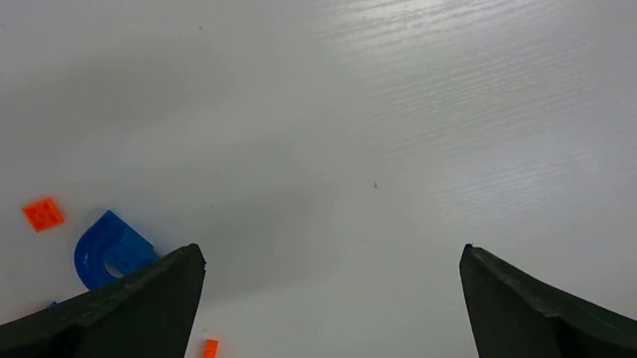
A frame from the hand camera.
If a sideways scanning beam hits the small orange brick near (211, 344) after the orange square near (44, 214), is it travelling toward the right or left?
right
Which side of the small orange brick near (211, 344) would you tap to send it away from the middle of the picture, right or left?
right
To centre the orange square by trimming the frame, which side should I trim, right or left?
right
